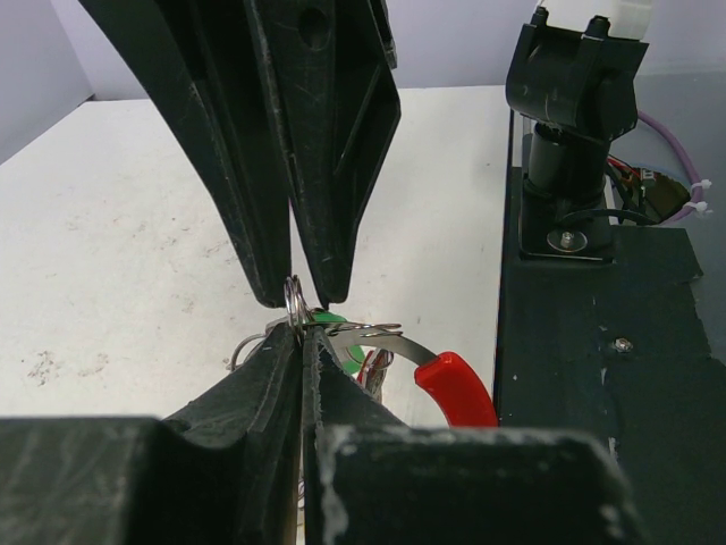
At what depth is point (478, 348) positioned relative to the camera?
35.6cm

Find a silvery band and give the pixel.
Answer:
(397, 341)

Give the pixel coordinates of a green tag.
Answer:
(335,323)

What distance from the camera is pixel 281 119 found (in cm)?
13.4

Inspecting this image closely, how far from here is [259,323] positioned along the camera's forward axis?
393 millimetres

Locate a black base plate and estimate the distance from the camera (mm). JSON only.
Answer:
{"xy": [611, 376], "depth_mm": 329}

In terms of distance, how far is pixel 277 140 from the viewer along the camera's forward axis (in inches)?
5.38

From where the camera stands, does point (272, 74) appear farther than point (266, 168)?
No

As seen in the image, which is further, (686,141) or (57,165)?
(57,165)

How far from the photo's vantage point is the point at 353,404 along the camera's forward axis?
0.084m

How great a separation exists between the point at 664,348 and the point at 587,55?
204 mm

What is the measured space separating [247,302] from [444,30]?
0.490 m

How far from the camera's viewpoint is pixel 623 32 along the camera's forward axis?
1.149 ft

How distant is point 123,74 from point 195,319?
651 millimetres

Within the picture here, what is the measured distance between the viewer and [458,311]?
0.383 m

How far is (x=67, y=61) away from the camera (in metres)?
0.807

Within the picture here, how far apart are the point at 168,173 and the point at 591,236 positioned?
473 mm

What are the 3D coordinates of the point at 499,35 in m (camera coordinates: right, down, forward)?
(0.180, -0.315, 0.672)

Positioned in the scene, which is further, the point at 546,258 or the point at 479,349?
the point at 546,258

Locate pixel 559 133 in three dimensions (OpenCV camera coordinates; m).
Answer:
(0.158, -0.113, 0.414)
